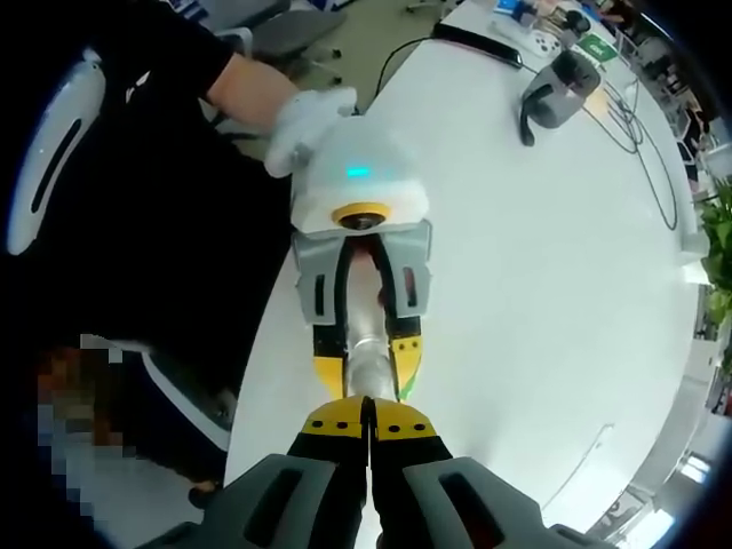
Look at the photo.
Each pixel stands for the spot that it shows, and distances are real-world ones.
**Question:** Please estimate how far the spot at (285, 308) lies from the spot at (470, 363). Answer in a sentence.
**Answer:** The Euclidean distance from the spot at (285, 308) to the spot at (470, 363) measures 19.5 centimetres.

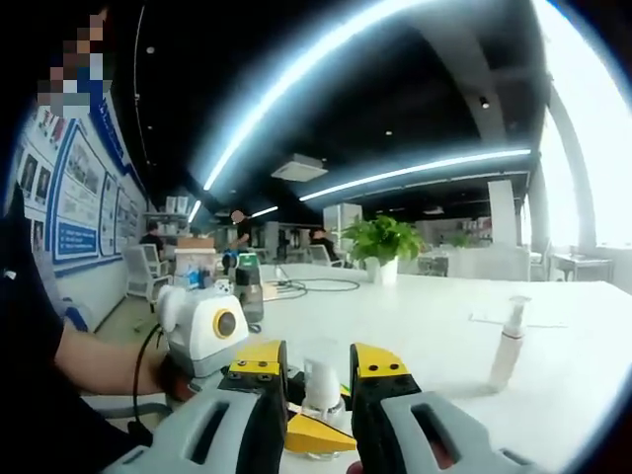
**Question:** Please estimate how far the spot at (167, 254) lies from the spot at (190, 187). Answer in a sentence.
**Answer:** The Euclidean distance from the spot at (167, 254) to the spot at (190, 187) measures 196.6 centimetres.

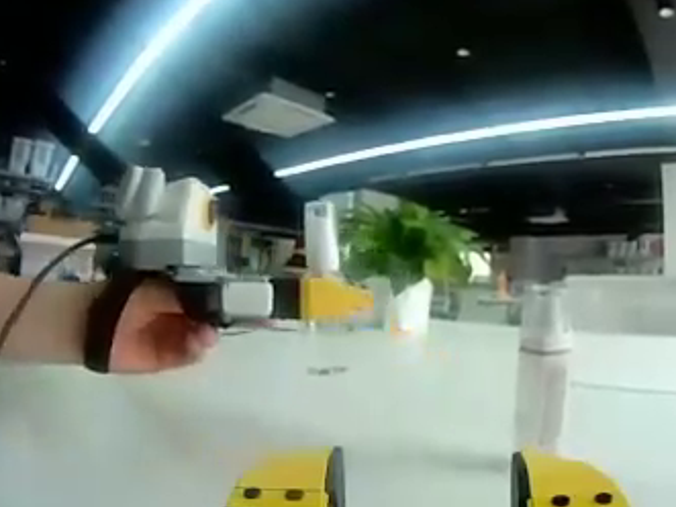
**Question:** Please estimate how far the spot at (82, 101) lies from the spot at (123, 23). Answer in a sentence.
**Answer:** The Euclidean distance from the spot at (82, 101) to the spot at (123, 23) measures 155.5 centimetres.

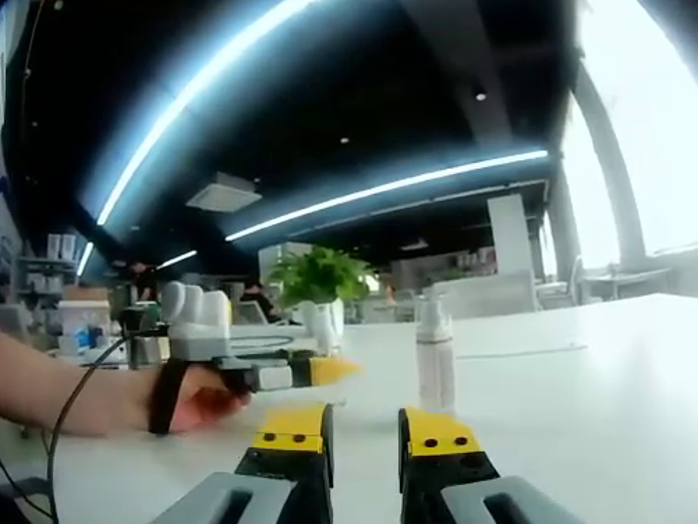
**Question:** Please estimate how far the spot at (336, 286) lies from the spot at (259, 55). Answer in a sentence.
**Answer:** The Euclidean distance from the spot at (336, 286) to the spot at (259, 55) measures 207.6 centimetres.

